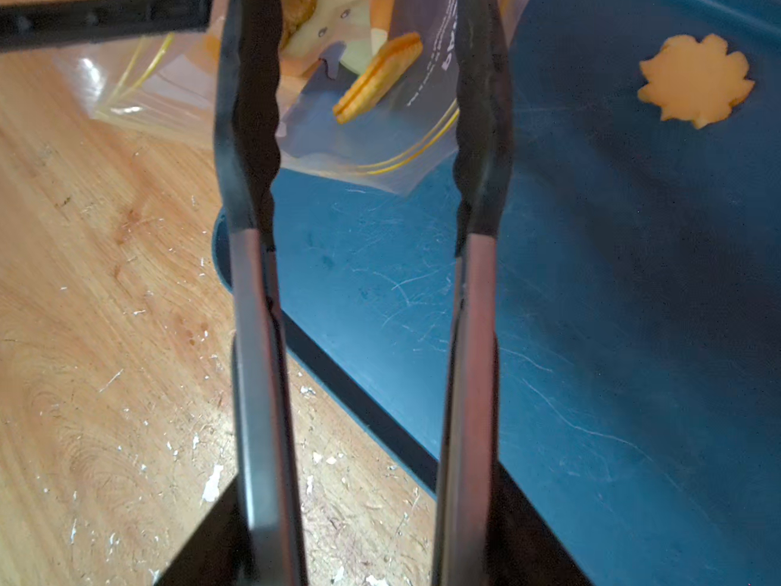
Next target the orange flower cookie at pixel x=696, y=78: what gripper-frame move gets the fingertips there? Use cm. Move 15.3 cm to the right, 7.1 cm up and 14.3 cm forward.
